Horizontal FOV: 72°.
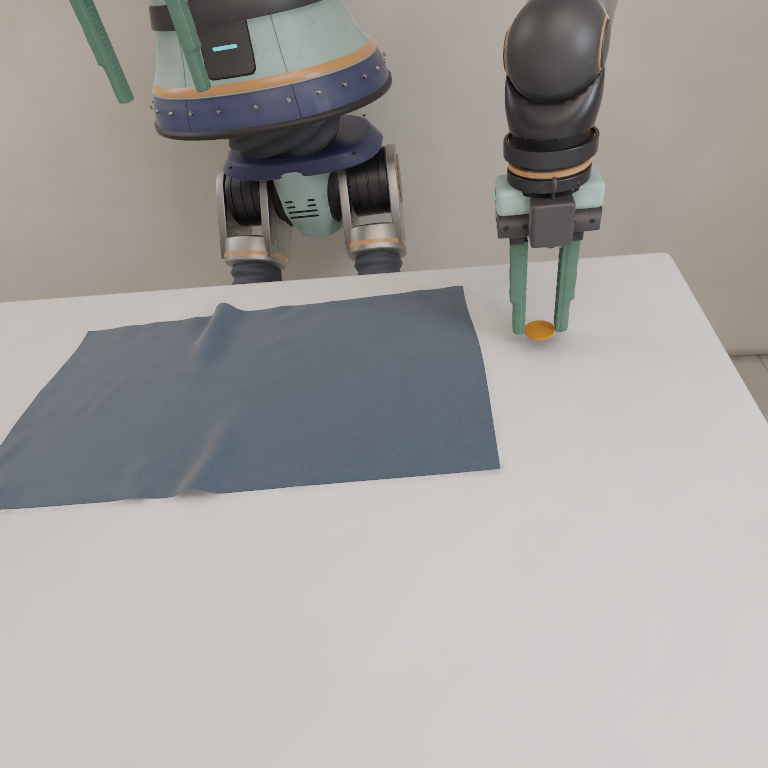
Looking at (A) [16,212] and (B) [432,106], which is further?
(A) [16,212]

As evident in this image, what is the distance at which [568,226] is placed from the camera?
404 millimetres

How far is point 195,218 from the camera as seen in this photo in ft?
4.530

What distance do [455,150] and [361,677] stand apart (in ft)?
3.736

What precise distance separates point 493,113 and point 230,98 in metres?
0.628

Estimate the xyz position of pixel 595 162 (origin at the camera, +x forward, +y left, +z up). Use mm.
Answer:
(1181, -475, 498)

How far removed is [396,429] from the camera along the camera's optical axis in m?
0.471

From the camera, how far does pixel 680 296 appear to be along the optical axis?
1.807ft

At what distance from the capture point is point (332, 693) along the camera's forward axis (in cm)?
31.9

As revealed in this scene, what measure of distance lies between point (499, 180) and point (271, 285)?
36.1 centimetres

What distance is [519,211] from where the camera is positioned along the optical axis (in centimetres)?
42.1

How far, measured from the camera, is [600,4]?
339mm

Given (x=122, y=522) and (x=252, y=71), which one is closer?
(x=122, y=522)

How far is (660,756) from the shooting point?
27.4 cm

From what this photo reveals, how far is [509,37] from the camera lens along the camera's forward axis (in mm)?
354

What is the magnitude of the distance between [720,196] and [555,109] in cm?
108.7

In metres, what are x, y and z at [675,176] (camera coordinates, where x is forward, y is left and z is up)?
(1.184, -0.656, 0.467)

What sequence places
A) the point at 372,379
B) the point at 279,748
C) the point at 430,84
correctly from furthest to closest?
1. the point at 430,84
2. the point at 372,379
3. the point at 279,748

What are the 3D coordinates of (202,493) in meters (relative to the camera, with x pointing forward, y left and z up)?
(0.450, 0.155, -0.094)

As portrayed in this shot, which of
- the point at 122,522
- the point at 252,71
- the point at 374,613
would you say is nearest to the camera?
the point at 374,613

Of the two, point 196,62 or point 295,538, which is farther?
point 196,62

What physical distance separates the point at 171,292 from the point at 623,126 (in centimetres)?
99.5

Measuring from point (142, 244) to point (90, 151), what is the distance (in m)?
0.252
